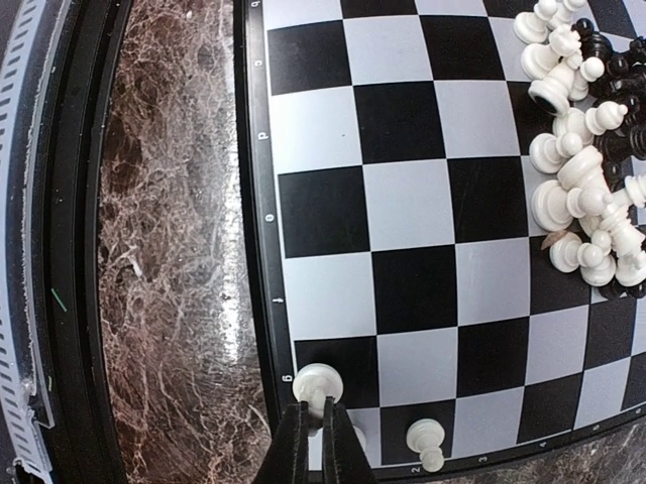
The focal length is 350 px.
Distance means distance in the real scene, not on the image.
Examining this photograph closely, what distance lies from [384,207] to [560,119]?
0.081 meters

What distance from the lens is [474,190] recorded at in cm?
11.8

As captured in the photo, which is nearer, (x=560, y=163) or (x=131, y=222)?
(x=560, y=163)

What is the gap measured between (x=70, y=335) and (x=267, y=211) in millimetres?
144

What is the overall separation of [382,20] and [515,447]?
194 millimetres

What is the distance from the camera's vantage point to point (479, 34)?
114 millimetres

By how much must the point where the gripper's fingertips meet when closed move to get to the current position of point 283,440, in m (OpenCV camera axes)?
(-0.008, -0.006, -0.022)

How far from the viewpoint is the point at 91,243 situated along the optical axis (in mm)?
156

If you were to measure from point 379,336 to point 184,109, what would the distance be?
0.131 metres

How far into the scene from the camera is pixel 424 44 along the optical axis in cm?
11.7

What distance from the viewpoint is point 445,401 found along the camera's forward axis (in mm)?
123

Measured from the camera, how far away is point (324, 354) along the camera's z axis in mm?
127

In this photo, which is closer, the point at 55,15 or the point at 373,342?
the point at 373,342

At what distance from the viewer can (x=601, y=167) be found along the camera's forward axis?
0.296ft

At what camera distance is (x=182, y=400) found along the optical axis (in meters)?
0.154

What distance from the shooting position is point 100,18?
151 millimetres

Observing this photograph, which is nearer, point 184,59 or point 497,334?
point 497,334

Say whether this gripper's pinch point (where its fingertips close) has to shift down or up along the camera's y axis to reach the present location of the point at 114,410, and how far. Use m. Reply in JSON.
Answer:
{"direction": "down", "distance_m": 0.045}

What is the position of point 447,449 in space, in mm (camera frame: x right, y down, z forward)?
(58, 89, 124)

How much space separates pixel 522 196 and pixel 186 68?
16.0cm

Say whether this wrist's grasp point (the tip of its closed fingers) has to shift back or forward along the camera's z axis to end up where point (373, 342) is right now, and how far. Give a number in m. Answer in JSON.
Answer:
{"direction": "forward", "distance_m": 0.031}

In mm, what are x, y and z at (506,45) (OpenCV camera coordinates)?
(80, -82, 113)

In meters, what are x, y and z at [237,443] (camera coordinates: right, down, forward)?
(-0.038, 0.101, 0.152)

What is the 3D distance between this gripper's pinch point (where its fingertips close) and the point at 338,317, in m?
0.041

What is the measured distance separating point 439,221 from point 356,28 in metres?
0.083
